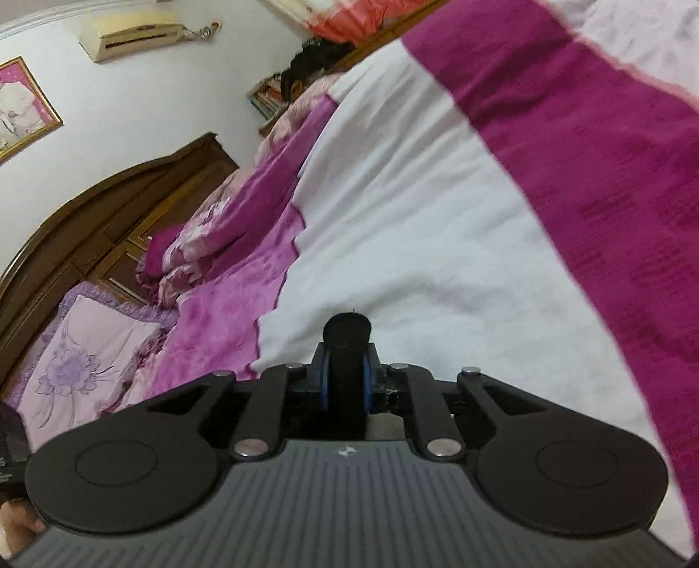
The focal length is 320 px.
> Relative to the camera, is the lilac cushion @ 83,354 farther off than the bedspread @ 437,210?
yes
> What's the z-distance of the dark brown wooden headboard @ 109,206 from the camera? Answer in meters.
1.110 meters
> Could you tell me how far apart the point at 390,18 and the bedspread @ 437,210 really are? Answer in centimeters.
225.5 centimeters
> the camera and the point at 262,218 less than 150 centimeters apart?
yes
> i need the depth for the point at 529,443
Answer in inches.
2.1 inches
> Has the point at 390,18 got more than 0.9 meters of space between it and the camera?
yes
